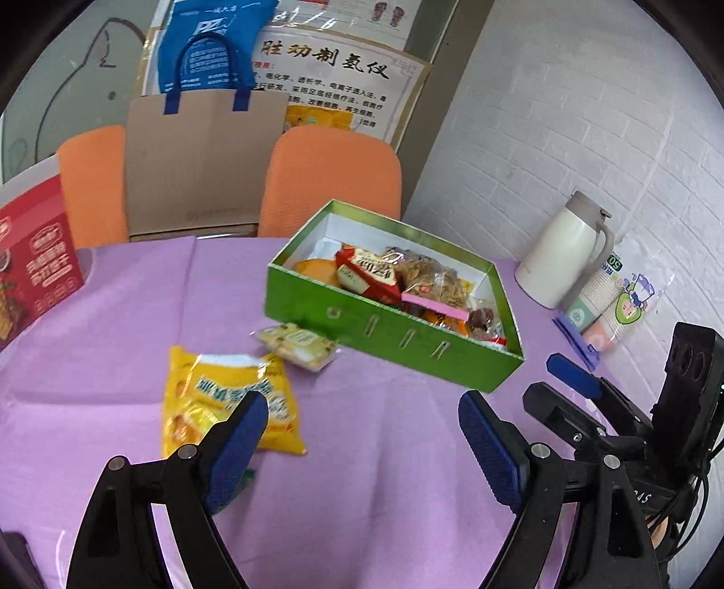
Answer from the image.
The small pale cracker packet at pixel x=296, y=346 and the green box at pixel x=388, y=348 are ninety-seven millimetres apart.
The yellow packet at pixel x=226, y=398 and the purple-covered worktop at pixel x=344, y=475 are one hundred ten millimetres apart.
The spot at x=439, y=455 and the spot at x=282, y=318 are two hundred eleven millimetres apart.
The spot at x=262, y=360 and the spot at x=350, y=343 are one hundred four millimetres apart.
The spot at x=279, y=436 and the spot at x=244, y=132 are six hundred eighty-four millimetres apart.
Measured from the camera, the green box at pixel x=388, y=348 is two hundred eighty-four millimetres away.
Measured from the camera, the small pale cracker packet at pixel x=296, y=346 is two hundred thirty-six millimetres away.
